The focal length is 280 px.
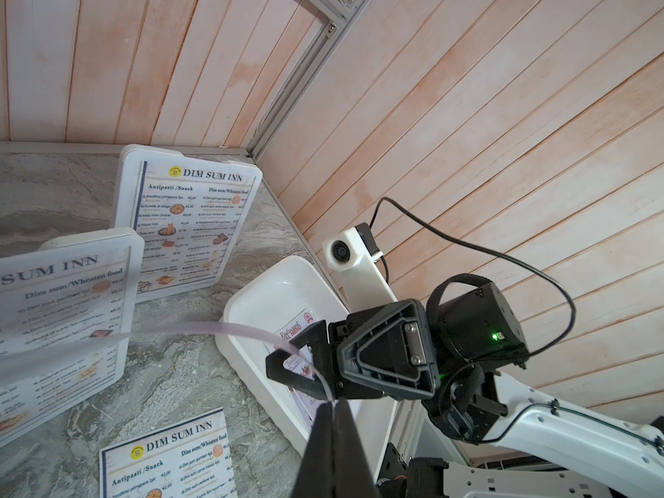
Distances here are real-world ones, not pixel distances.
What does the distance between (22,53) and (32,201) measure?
167 mm

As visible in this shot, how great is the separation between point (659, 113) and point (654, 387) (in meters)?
0.472

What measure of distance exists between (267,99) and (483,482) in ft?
2.652

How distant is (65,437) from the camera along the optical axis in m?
0.287

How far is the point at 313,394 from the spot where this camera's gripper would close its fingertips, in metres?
0.139

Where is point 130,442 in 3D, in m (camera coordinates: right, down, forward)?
(-0.230, 0.207, 0.316)

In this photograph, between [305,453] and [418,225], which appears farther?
[418,225]

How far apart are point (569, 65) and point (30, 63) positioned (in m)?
0.798

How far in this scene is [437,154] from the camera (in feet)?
1.977

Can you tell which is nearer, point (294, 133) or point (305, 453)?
point (305, 453)

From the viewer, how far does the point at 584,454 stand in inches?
10.83

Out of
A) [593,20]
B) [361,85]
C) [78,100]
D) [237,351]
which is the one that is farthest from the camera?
[361,85]

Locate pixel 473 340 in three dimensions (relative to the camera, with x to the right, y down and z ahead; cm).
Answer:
(13.3, 8.1, 25.9)

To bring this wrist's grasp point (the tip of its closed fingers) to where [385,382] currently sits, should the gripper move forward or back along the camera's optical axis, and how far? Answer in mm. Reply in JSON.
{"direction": "forward", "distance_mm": 90}

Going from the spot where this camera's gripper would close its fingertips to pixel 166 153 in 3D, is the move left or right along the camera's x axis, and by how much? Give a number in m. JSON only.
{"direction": "left", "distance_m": 0.169}

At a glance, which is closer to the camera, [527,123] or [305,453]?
[305,453]

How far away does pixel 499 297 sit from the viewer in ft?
0.882

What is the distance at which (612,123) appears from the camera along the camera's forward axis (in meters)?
0.472

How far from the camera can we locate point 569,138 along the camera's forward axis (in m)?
0.502

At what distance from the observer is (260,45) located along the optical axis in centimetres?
55.8

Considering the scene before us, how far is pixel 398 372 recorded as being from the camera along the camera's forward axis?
19.5cm

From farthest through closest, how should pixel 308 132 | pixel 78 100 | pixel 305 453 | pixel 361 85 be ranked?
pixel 308 132, pixel 361 85, pixel 78 100, pixel 305 453

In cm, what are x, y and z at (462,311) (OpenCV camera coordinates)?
(12.9, 5.8, 27.3)

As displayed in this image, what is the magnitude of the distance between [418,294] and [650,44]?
55.7 cm

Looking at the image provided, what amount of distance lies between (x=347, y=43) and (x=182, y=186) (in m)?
0.512

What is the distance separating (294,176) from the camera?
0.768m

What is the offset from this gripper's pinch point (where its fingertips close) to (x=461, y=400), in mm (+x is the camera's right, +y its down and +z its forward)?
(126, 86, 175)
